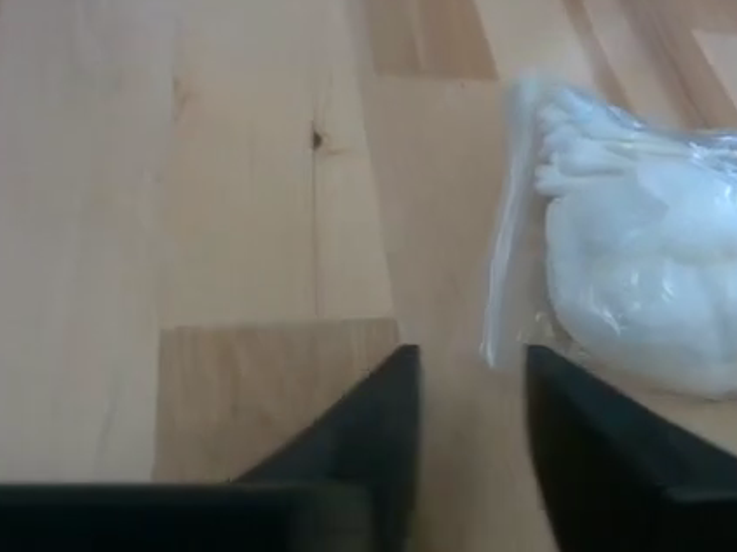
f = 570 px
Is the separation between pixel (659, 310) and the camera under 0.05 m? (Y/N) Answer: N.
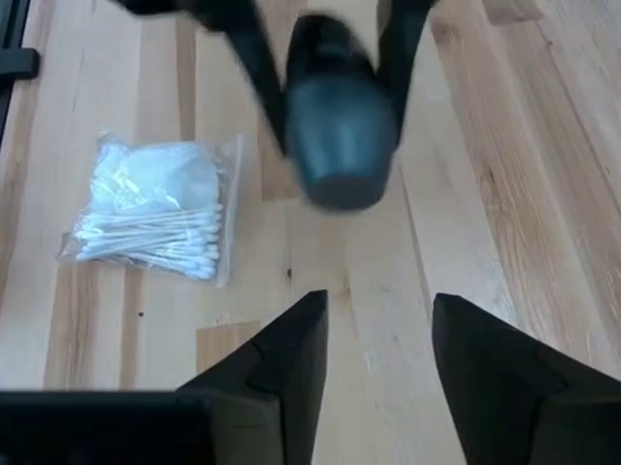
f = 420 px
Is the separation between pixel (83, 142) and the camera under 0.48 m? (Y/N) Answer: Y.
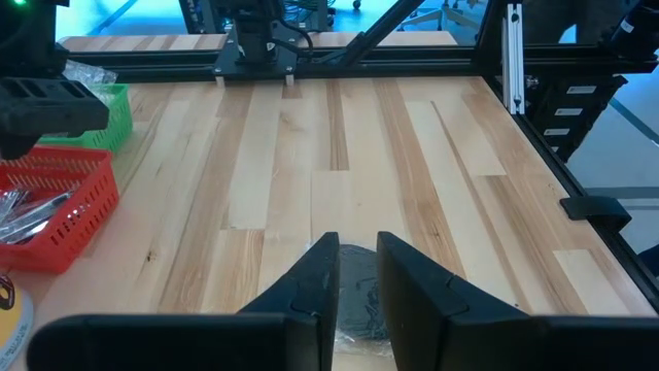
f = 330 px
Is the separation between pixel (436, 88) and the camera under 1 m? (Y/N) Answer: Y.
